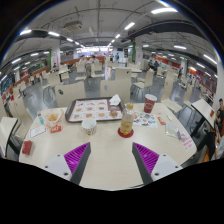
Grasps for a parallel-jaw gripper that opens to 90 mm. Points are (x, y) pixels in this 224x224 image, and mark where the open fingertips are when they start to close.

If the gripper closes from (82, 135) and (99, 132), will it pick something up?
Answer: No

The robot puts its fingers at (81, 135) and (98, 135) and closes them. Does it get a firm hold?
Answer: No

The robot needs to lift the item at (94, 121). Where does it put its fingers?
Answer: [[81, 128], [97, 125]]

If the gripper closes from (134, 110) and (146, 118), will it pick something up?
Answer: No

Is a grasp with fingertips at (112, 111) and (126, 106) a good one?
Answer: No

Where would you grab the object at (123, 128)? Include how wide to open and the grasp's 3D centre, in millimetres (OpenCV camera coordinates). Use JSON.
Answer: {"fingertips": [[122, 106], [136, 115]], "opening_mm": 86, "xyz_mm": [76, -4, 392]}

